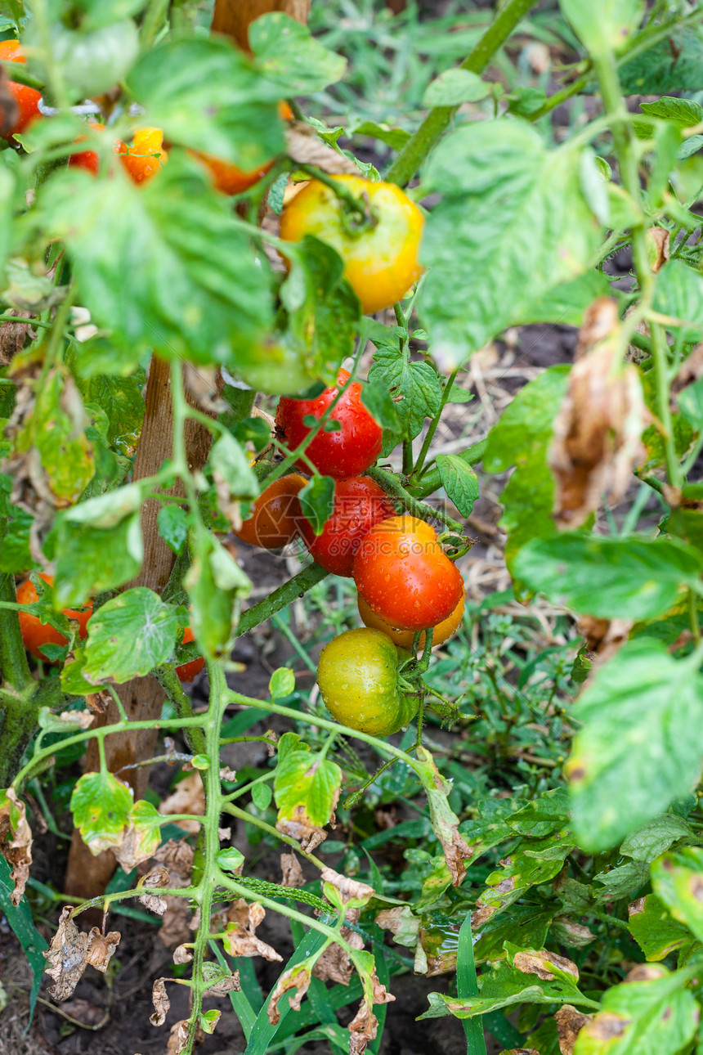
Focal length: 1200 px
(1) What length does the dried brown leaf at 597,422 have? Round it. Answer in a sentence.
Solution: From one end to the other, the dried brown leaf at 597,422 is roughly 7 centimeters.
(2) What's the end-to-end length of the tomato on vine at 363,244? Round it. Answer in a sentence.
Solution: The physical length of the tomato on vine at 363,244 comes to roughly 6 centimeters.
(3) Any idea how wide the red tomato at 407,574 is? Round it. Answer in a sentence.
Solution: For the red tomato at 407,574, the width is 6 centimeters.
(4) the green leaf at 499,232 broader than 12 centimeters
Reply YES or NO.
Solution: NO
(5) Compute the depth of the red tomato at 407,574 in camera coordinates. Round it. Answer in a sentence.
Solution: From the viewpoint of this photo, the red tomato at 407,574 is 59 centimeters away.
